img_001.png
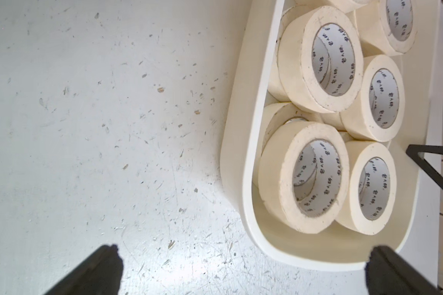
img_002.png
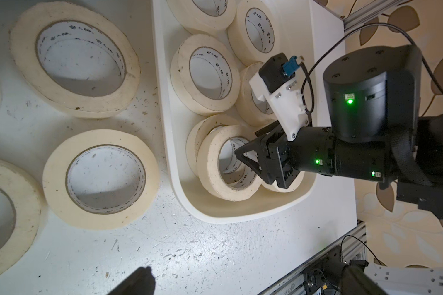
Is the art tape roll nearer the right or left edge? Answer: left
